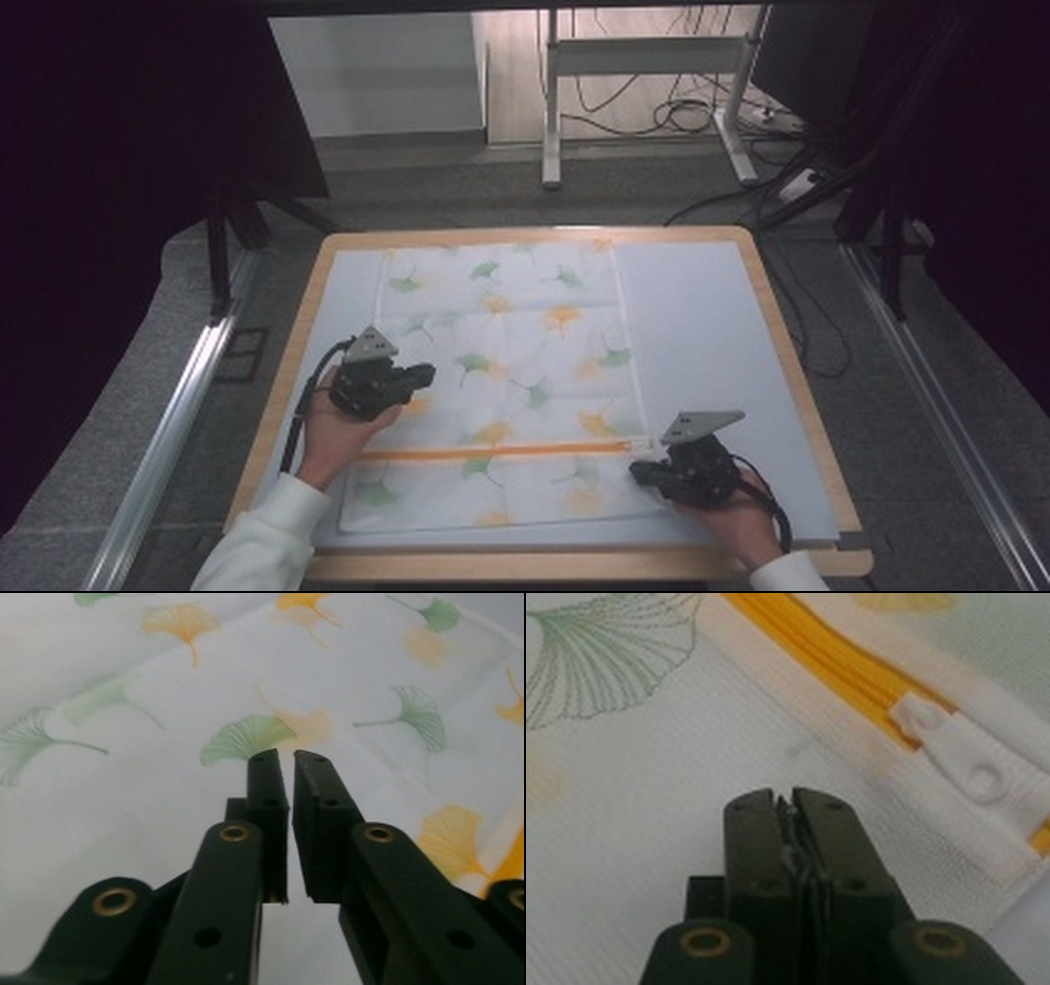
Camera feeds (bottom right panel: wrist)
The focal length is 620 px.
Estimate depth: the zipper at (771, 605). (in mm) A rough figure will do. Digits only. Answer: 142
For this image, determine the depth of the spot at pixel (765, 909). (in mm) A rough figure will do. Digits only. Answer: 73
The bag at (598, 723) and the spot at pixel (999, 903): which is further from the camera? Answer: bag at (598, 723)
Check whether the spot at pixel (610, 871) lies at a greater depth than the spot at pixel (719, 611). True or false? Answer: False
